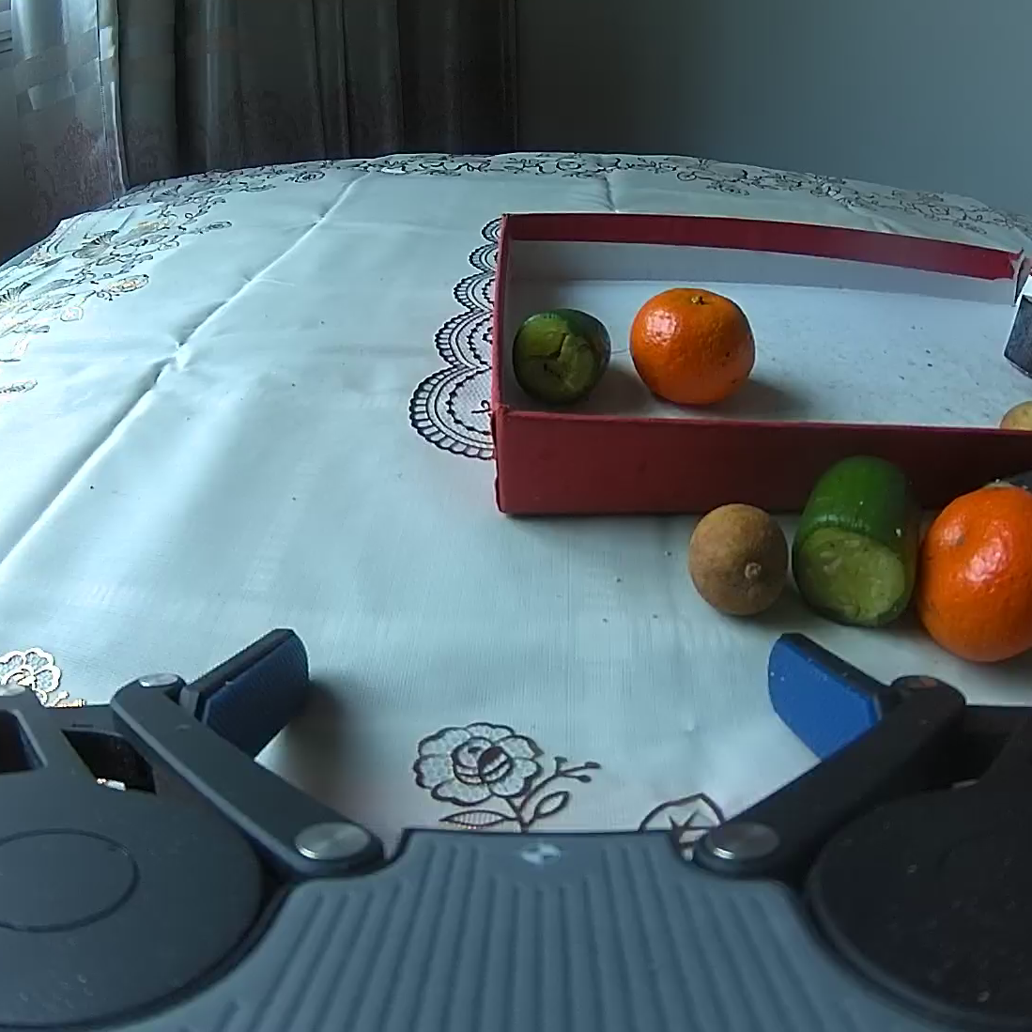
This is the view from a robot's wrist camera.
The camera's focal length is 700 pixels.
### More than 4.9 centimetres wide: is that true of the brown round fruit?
No

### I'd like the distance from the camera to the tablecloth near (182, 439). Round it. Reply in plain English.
The distance from the camera to the tablecloth is 22 centimetres.

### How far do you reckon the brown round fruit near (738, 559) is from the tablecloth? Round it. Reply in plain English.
As the crow flies, the brown round fruit to the tablecloth is 19 centimetres.

